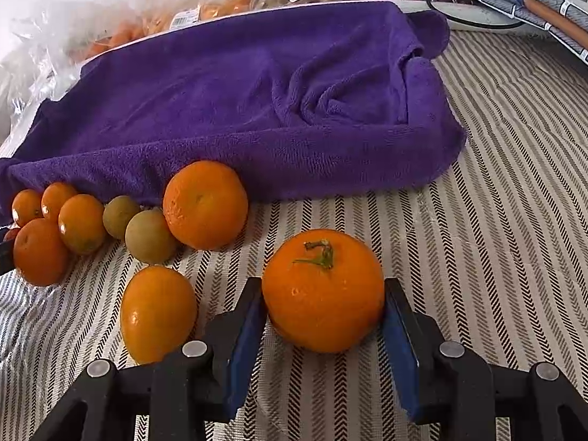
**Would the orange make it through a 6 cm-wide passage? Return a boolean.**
True

